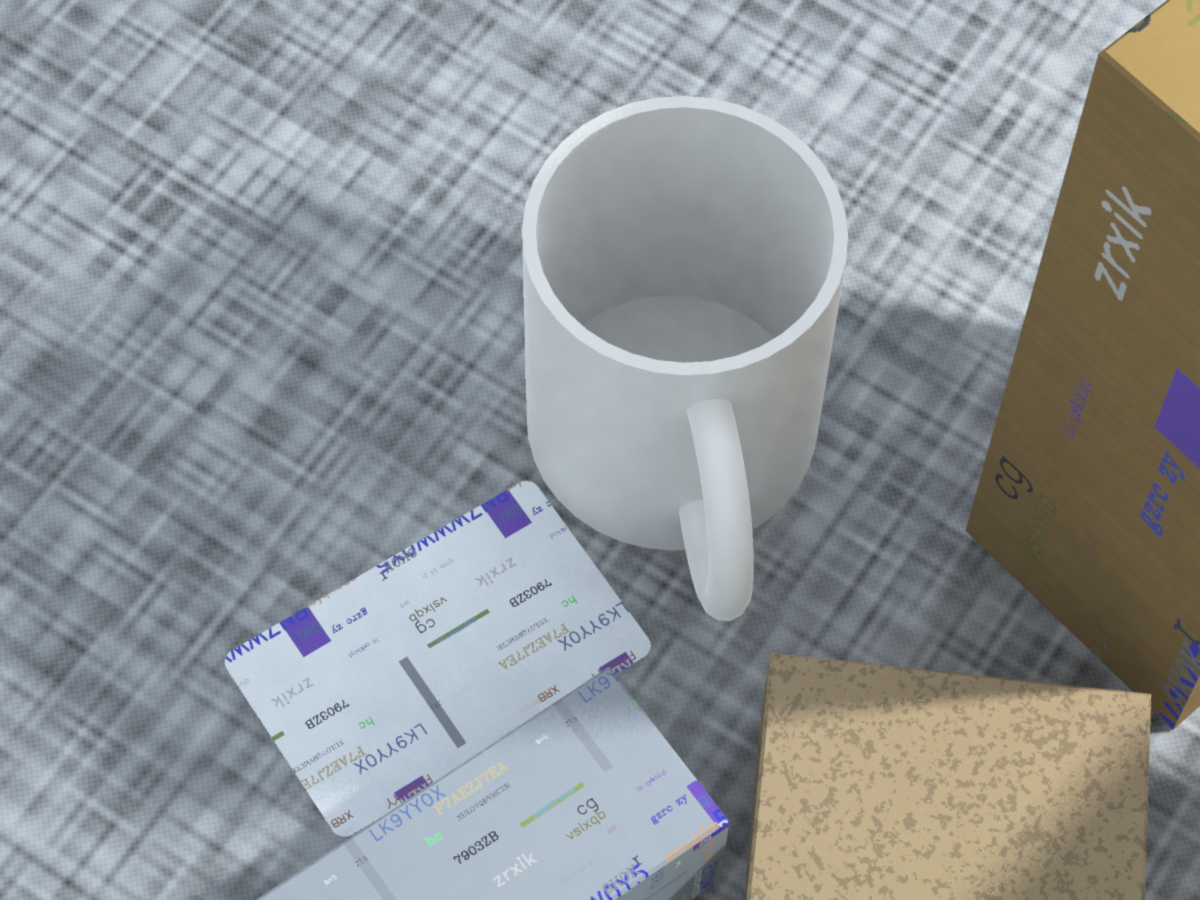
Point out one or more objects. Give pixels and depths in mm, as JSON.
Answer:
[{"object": "mug", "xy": [683, 282], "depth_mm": 721}]

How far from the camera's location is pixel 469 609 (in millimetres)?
692

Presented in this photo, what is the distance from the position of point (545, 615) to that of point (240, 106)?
0.536 ft

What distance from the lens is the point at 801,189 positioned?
0.66 m

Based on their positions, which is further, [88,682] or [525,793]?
[88,682]

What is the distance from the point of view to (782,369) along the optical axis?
63.5 centimetres

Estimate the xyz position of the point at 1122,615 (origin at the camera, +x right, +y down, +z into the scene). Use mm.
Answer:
(117, 37, 663)

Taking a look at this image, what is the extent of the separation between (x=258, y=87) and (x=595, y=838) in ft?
0.78

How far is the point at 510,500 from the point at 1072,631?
136mm

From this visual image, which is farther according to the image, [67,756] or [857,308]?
[857,308]

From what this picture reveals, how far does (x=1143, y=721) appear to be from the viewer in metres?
0.65

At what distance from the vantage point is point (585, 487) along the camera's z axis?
0.69 meters

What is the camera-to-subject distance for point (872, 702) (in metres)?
0.65

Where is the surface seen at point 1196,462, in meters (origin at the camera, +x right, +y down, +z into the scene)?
(0.120, 0.003, 0.592)

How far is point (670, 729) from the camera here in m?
0.68

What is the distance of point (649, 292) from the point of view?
72.5 centimetres

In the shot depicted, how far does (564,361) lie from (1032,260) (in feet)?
0.50

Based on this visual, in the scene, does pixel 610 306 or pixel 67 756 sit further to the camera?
pixel 610 306
